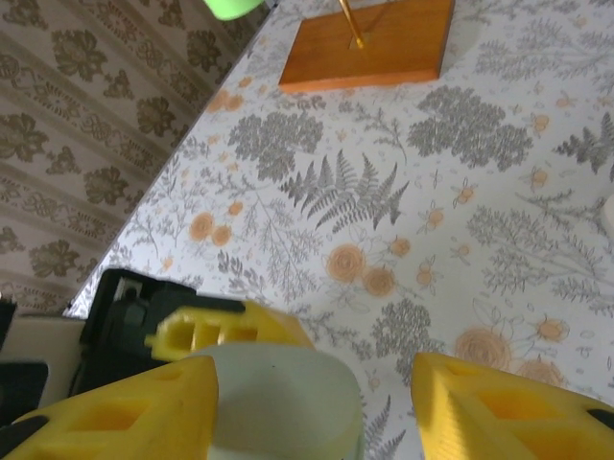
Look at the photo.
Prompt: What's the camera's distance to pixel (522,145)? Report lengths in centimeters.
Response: 35.0

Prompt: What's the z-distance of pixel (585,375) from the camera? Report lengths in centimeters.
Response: 26.6

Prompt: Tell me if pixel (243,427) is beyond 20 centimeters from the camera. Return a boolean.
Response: false

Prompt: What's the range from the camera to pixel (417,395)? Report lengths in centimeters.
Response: 9.0

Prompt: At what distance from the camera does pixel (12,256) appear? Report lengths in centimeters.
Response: 54.9

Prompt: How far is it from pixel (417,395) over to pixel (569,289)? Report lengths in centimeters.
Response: 26.7

